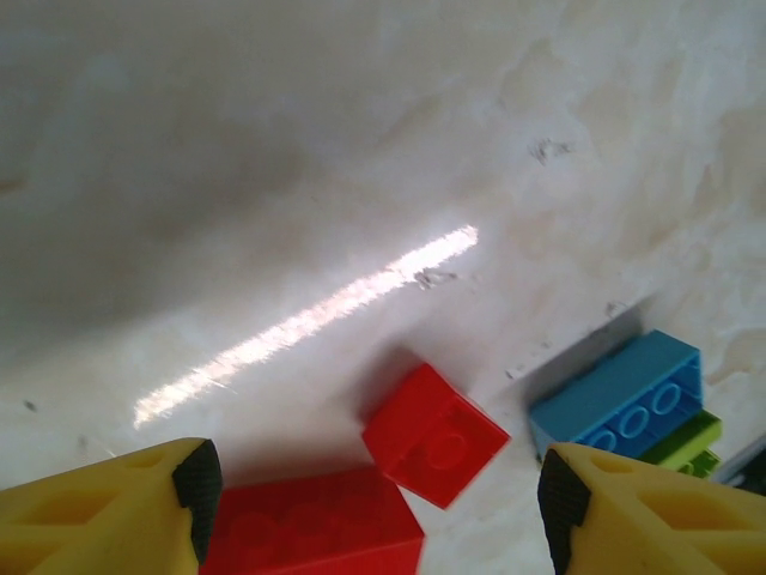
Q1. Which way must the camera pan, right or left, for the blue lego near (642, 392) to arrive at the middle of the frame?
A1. Right

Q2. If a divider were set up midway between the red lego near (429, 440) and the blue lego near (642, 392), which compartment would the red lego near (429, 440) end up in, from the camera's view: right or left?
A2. Left

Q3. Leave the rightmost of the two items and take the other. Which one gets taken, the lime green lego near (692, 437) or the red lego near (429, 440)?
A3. The red lego

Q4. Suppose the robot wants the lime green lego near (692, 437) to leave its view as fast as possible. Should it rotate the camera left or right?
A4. Left

